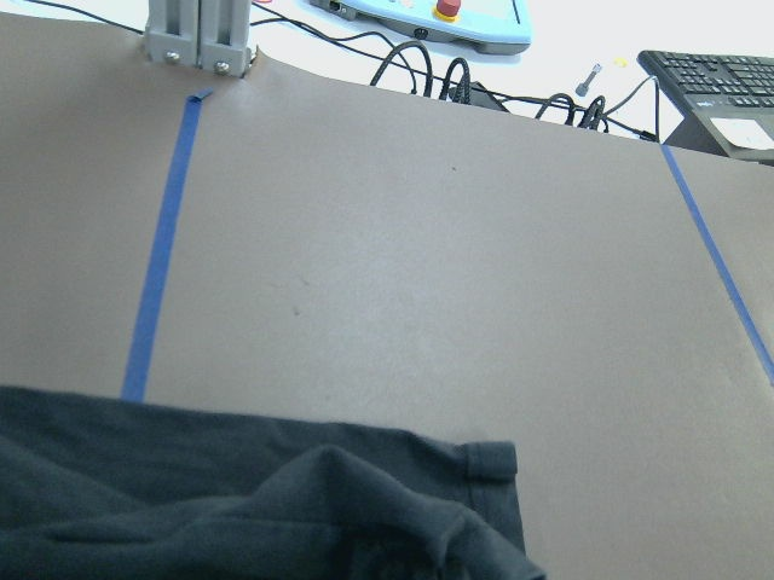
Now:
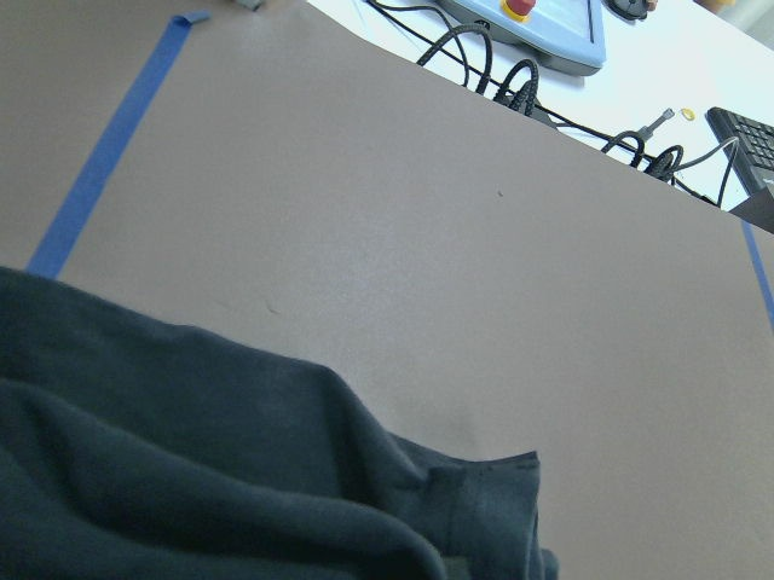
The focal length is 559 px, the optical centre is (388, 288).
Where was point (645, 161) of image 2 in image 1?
[579, 113]
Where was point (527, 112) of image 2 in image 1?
[467, 100]
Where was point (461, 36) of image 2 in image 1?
[403, 52]
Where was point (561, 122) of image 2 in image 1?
[503, 98]
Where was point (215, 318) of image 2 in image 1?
[275, 297]
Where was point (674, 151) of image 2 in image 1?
[598, 101]
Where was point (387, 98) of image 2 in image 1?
[355, 118]
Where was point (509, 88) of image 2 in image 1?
[451, 81]
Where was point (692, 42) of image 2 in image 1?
out of view
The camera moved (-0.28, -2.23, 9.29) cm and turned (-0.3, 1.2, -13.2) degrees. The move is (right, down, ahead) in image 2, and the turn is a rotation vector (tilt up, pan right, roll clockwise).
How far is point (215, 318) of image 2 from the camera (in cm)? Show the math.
Match in image 1: (275, 297)
Lens distortion: small
With the camera's turn undone = (275, 297) rotated by (0.3, -1.2, 13.2) degrees = (264, 267)
Parallax in y = 267 - 318 = -51 px
Pixels from centre = 267 - 288 = -21 px
Depth = (focal length * move down - pixels from centre * move ahead) / parallax = (559 * (-2.23) - (-21) * 9.29) / (-51) = (-1246.57 - (-195.09)) / (-51) = -1051.48 / (-51) = 20.6 cm
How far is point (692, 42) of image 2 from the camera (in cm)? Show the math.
Match in image 1: out of view, so can't triangulate
Estimated depth ~ 85.3 cm
